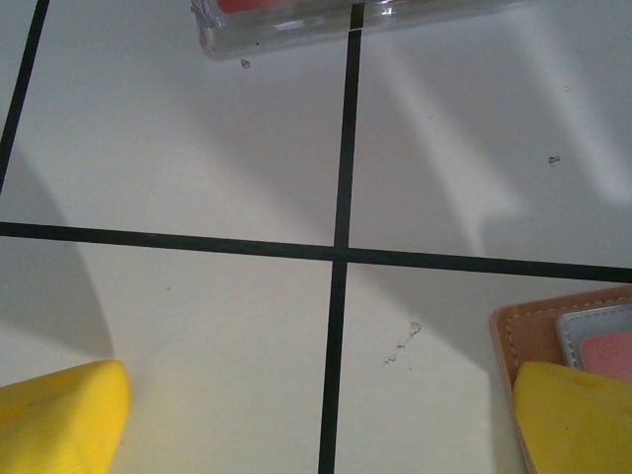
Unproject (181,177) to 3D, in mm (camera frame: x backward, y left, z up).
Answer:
(-110, 38, 18)

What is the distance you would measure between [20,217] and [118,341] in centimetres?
4.6

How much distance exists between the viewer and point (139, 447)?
9.6cm

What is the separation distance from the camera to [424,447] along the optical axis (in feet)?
0.311

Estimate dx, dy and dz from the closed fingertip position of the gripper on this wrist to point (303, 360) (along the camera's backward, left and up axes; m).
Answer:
(-0.006, 0.004, 0.003)

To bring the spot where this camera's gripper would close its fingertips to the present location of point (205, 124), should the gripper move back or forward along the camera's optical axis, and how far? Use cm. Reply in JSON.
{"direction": "forward", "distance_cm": 2.0}

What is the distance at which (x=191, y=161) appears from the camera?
111 millimetres

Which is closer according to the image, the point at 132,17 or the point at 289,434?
the point at 289,434

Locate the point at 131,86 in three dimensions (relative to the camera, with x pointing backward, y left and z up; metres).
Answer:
(-0.116, 0.055, 0.046)

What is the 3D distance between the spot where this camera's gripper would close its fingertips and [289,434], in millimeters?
16

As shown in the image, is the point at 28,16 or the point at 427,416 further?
the point at 28,16

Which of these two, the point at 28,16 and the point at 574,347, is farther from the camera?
the point at 28,16

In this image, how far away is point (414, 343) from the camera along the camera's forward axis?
0.100 meters

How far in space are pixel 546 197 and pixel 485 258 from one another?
0.99 inches

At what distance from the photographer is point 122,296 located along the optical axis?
10.4 cm

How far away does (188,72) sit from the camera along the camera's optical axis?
117 millimetres

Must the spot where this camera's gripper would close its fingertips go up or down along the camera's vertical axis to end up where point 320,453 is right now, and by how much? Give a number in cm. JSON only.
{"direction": "down", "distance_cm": 1.8}

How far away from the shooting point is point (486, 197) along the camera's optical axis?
10.7 centimetres

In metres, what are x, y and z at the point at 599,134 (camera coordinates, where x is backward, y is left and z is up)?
(-0.110, -0.082, 0.030)

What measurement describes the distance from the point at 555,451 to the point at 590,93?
9.8cm

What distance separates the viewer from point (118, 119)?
0.375 ft

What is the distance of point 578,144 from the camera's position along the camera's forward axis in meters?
0.110

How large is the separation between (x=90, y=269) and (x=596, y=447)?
120 millimetres

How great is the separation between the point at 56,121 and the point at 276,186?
0.069 metres

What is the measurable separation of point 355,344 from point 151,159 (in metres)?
0.077
